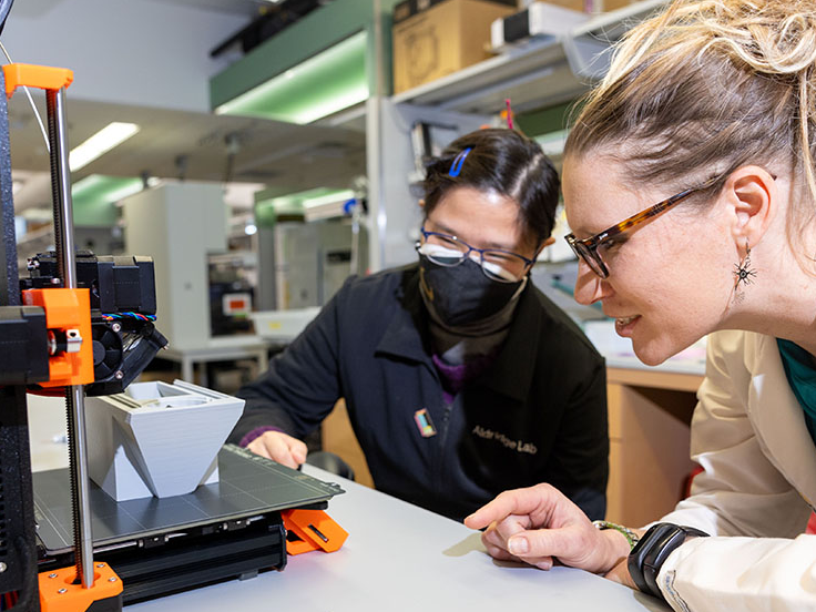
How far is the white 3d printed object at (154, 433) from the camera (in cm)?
80.0
